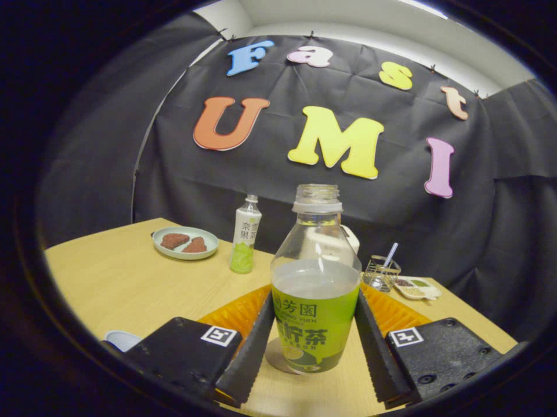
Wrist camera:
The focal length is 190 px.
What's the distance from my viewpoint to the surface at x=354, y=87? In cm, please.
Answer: Roughly 62.6 cm.
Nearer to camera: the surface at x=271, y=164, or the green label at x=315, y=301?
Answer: The green label at x=315, y=301.
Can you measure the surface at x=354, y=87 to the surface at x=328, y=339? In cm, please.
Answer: Roughly 95.9 cm.
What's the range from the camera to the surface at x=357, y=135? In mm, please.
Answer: Roughly 630 mm.
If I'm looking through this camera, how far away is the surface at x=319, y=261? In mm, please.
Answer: Roughly 103 mm.
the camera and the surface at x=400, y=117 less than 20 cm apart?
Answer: No.
